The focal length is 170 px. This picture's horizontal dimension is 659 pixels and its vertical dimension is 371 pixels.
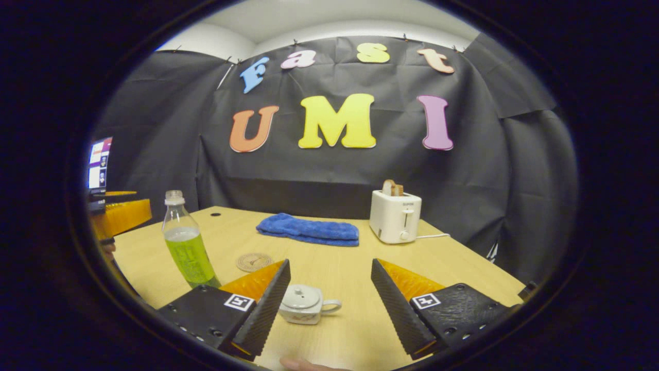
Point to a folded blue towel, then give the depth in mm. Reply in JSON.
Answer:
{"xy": [309, 230], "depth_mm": 503}

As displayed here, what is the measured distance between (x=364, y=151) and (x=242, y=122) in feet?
2.319

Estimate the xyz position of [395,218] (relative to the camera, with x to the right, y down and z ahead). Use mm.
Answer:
(185, 94, 442)

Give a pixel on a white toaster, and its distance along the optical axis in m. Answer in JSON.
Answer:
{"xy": [395, 217], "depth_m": 0.441}

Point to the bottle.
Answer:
[187,248]

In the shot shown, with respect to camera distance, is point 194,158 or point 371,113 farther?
point 194,158

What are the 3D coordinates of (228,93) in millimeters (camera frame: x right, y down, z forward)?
(-732, -782, 811)

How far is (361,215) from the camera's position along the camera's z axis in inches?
27.22

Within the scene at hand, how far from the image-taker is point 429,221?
0.631 metres

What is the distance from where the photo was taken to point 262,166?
2.468 feet

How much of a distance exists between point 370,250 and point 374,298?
8.13 inches

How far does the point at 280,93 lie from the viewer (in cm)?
74.3

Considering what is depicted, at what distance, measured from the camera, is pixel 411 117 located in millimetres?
594

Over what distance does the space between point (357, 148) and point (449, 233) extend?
61.6cm

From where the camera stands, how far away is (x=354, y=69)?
0.656 m

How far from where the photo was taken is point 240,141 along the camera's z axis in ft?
2.564

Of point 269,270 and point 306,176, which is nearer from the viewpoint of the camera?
point 269,270

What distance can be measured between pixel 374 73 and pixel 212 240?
107.7 cm

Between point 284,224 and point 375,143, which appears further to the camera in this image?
point 375,143

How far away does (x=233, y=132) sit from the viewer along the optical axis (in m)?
0.794

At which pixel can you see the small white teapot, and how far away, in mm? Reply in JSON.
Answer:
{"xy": [304, 304], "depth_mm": 145}
